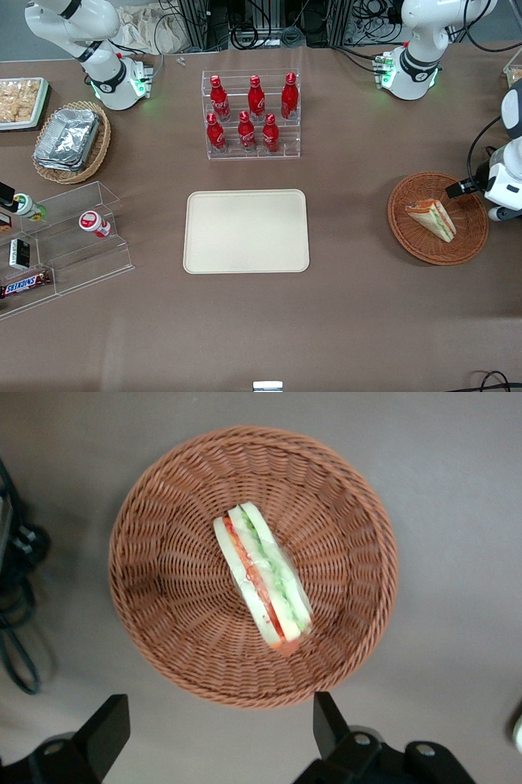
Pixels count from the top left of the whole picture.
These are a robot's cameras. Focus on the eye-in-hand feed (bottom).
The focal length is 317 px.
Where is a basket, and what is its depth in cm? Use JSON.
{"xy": [163, 637], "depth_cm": 36.7}
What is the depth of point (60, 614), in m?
0.402
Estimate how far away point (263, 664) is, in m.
0.388
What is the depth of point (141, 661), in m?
0.417
